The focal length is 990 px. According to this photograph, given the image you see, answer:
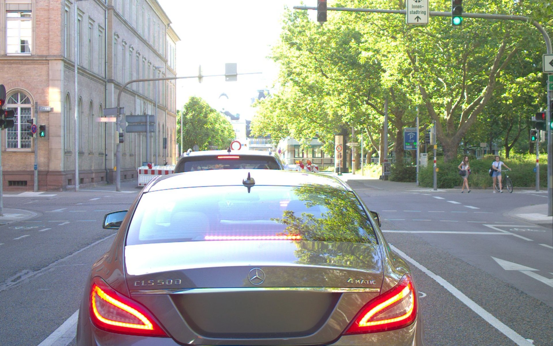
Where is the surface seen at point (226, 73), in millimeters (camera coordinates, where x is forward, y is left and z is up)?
(47894, 2330, 4614)

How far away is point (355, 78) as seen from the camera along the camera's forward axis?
215 ft

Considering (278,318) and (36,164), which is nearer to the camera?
(278,318)

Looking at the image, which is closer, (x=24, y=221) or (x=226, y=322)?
(x=226, y=322)

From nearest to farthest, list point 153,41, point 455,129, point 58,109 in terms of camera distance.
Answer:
1. point 58,109
2. point 455,129
3. point 153,41

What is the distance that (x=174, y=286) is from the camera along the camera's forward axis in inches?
180

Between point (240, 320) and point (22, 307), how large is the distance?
6361 mm

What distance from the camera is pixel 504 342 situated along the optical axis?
8.36 m

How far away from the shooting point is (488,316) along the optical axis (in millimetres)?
9804

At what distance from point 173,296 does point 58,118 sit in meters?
40.9

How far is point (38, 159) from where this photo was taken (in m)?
44.4

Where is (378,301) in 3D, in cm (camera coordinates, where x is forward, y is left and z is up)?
(460, -48, -61)

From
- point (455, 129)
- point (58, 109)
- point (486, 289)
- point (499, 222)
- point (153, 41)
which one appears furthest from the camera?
point (153, 41)

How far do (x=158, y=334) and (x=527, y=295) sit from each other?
7666mm

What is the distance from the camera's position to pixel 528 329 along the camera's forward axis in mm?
9023

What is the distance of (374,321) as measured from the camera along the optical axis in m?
4.63

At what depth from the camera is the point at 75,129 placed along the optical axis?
4590cm

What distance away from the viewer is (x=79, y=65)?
152 ft

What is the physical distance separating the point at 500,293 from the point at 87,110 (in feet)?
132

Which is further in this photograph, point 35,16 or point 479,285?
point 35,16

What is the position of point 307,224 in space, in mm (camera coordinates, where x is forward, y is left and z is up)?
(5476, -183, -301)

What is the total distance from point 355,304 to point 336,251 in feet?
0.97

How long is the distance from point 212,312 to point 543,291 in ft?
26.3
